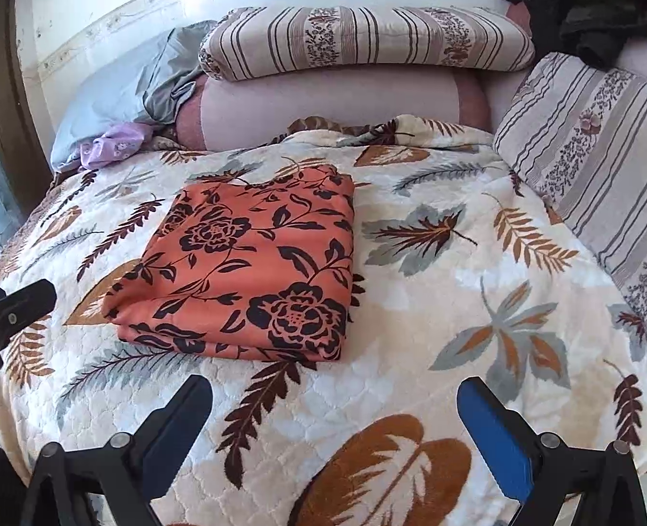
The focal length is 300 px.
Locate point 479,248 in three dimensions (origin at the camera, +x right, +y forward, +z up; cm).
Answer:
(19.3, 33.0, 2.1)

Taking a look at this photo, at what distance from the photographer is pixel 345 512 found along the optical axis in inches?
5.77

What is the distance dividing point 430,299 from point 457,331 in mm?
46

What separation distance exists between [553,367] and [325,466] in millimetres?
221

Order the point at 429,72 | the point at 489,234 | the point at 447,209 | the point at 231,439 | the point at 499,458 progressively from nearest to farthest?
the point at 499,458 → the point at 231,439 → the point at 489,234 → the point at 447,209 → the point at 429,72

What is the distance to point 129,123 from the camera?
0.581 metres

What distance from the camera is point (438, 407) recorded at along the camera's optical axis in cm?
19.6

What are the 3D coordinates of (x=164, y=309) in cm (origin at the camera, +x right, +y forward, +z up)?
(-13.6, 22.3, -3.7)

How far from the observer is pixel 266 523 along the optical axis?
0.139 meters

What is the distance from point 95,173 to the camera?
0.599m

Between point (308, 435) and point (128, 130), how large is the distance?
780 mm

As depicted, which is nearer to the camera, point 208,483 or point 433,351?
point 208,483

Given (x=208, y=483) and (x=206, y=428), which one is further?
(x=206, y=428)

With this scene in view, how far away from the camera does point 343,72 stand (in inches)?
22.43

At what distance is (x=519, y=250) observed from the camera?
330mm

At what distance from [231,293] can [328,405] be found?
4.73 inches

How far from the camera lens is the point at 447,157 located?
540mm

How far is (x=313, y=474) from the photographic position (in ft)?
0.548

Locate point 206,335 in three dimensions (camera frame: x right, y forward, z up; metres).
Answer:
(-0.095, 0.220, -0.057)

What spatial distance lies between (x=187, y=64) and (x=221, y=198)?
1.973 ft

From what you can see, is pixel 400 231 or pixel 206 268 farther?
pixel 400 231

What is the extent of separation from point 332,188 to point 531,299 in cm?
27.0

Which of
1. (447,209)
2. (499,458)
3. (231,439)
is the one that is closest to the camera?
(499,458)
